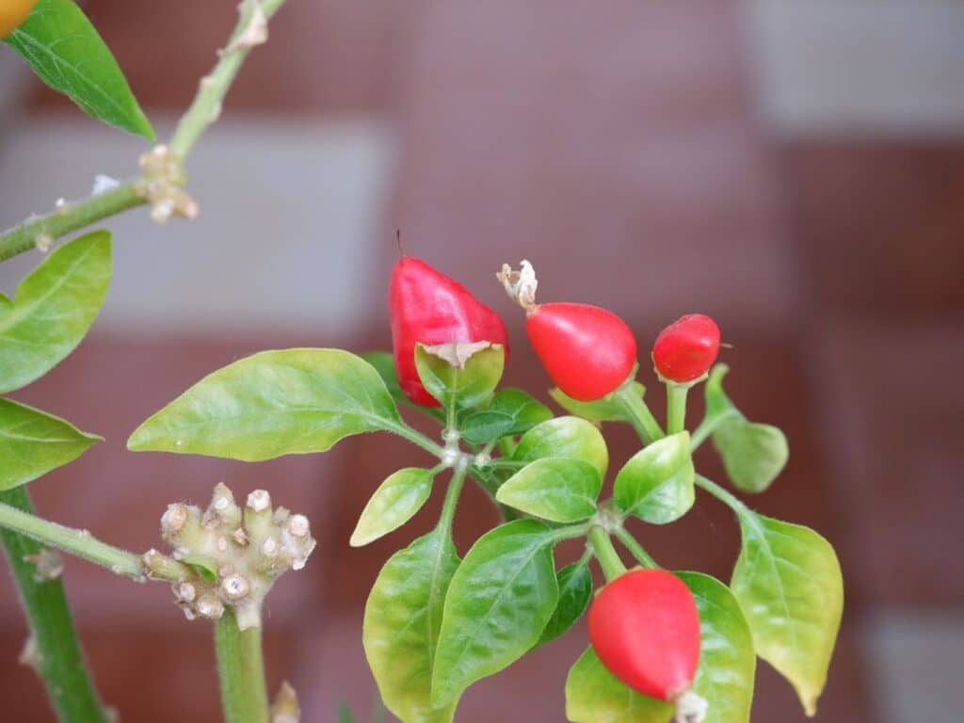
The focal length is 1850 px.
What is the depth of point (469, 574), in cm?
27.4
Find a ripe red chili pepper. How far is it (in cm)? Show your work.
Pixel: (433, 320)
Edge pixels: (433, 405), (435, 270)
Size in the image = sqrt((435 - 433)^2 + (405 - 270)^2) = 135 px
Physical size: about 2.1 cm
Depth = focal length * physical size / size in the image = 1850 * 2.1 / 135 = 28.8 cm
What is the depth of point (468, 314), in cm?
28.2
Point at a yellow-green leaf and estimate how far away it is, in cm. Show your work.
Pixel: (790, 600)
Edge pixels: (770, 519), (814, 712)
Size in the image = sqrt((814 - 770)^2 + (712 - 519)^2) = 198 px
Physical size: about 3.1 cm
Depth = focal length * physical size / size in the image = 1850 * 3.1 / 198 = 29.0 cm
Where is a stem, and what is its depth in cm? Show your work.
Pixel: (450, 505)
Edge pixels: (441, 538), (459, 471)
Size in the image = sqrt((459 - 441)^2 + (538 - 471)^2) = 69 px
Physical size: about 1.1 cm
Depth = focal length * physical size / size in the image = 1850 * 1.1 / 69 = 29.5 cm
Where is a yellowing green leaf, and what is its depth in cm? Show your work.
Pixel: (272, 407)
Edge pixels: (131, 436), (386, 390)
Size in the image = sqrt((386 - 131)^2 + (436 - 390)^2) = 259 px
Physical size: about 4.0 cm
Depth = focal length * physical size / size in the image = 1850 * 4.0 / 259 = 28.6 cm
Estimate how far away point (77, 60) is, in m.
0.270
